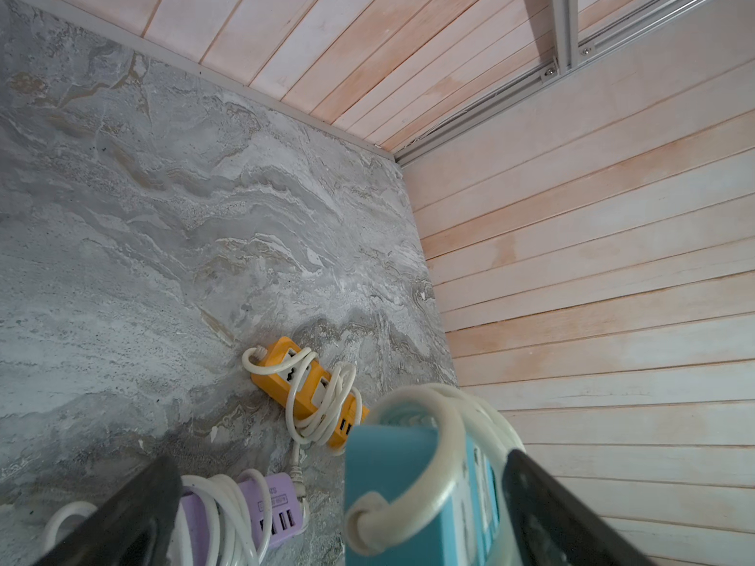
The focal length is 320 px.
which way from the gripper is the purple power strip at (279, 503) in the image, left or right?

left

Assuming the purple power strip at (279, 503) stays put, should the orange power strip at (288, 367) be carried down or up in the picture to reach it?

down

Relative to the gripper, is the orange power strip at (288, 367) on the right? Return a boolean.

false

